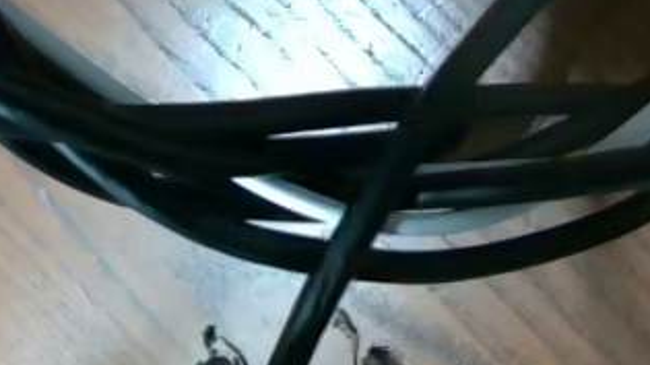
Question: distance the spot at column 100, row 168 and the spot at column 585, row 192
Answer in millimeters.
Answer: Around 51 millimeters.

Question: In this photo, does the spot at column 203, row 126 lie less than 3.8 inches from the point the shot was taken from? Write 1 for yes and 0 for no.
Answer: 1

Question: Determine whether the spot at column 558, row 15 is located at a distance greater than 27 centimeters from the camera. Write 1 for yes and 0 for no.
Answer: 0

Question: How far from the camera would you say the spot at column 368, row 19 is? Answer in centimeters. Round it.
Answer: Around 14 centimeters.

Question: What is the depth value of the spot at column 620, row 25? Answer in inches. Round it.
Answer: Around 5 inches.

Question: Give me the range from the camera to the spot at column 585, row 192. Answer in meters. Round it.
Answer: Around 0.07 meters.

